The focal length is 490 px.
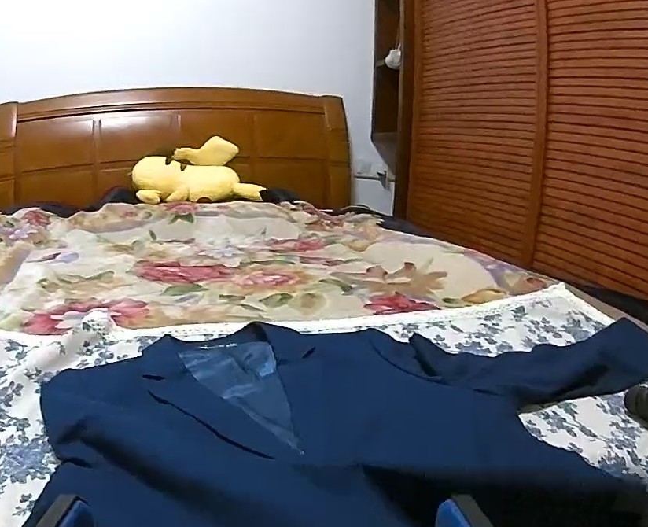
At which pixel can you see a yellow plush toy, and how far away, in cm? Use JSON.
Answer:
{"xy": [189, 178], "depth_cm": 159.7}

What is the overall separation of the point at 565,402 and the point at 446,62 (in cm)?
132.7

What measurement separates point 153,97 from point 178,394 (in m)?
1.56

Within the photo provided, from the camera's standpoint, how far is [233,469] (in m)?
0.33

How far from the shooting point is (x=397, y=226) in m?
1.57

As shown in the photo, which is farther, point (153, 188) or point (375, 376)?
point (153, 188)

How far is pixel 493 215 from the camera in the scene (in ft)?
4.51

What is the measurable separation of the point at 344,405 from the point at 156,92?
5.330 ft

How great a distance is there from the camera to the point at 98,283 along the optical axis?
86.5 cm

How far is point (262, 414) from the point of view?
438 mm

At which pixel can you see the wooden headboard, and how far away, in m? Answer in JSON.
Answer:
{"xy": [87, 138], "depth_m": 1.607}

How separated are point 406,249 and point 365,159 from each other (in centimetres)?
106.2

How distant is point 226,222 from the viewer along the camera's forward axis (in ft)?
4.80

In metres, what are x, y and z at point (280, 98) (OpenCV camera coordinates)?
(-0.159, -0.679, 1.906)

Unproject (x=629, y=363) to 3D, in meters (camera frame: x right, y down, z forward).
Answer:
(0.453, 0.116, 0.604)

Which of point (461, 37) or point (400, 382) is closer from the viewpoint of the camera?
point (400, 382)

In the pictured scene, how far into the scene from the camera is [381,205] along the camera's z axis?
7.043 feet

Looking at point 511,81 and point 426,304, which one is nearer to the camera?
point 426,304

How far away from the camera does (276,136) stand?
1.89 metres

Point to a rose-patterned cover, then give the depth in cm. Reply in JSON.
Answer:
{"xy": [196, 263], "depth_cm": 106.6}
